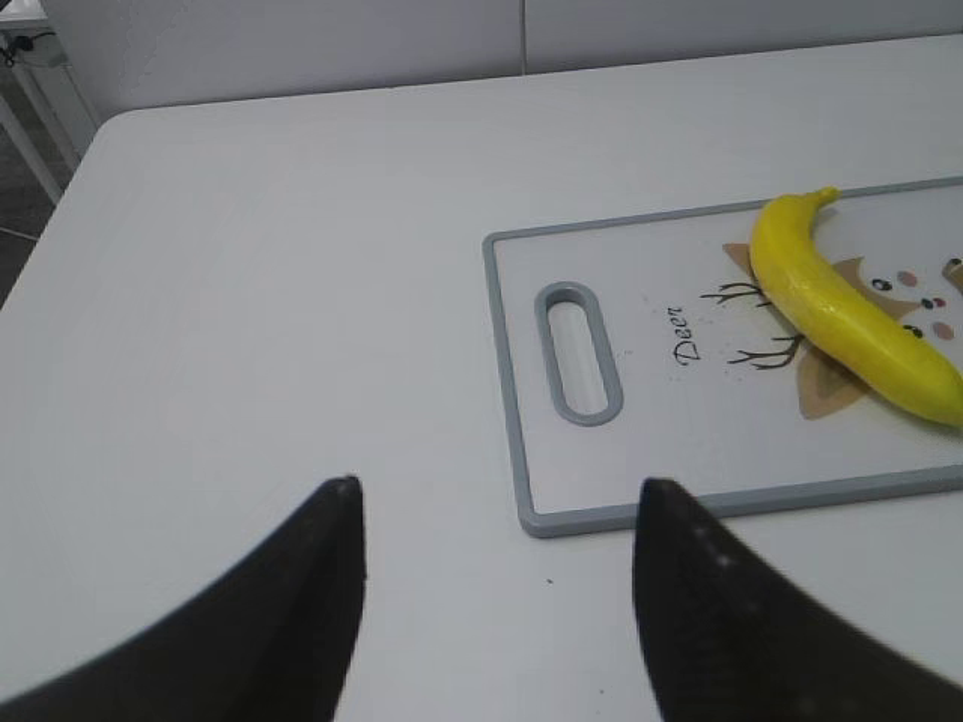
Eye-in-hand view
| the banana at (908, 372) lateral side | Right |
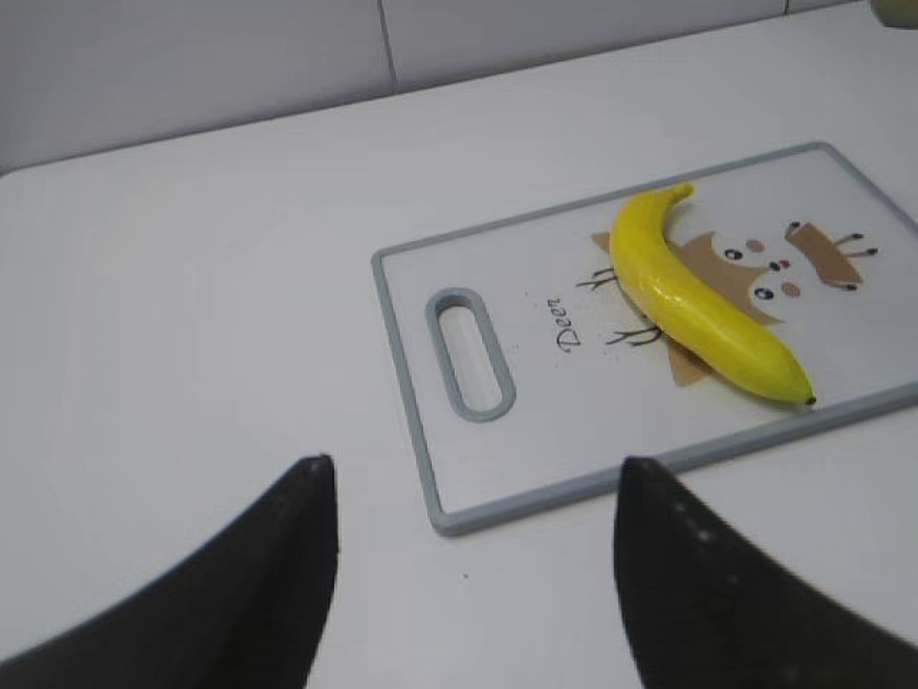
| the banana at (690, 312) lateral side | Right |
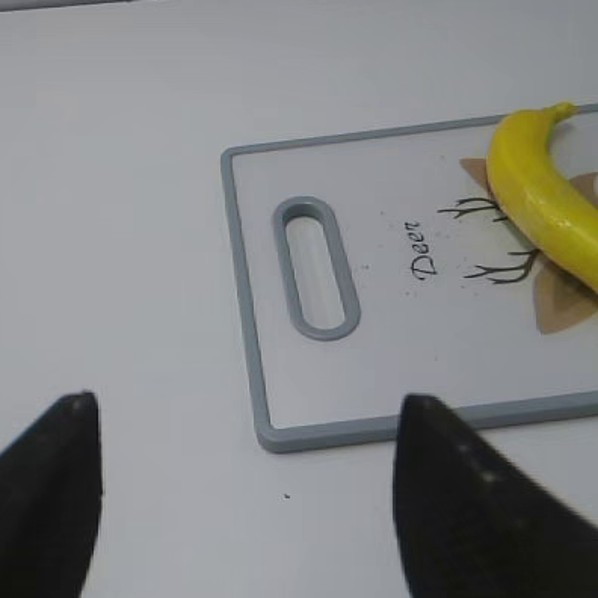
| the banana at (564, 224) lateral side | Right |
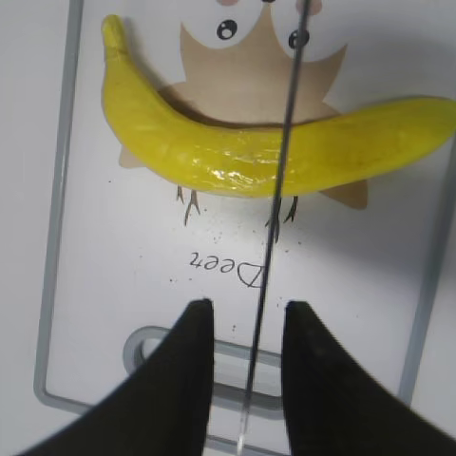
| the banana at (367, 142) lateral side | Right |
